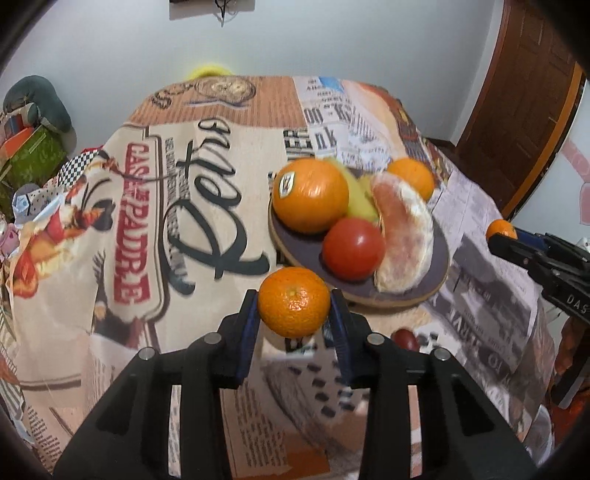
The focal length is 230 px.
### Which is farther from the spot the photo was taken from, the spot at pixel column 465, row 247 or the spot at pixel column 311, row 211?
The spot at pixel column 465, row 247

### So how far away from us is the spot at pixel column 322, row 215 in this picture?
178 mm

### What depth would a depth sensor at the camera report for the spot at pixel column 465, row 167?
1579 mm

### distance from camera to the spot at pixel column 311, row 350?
151 mm

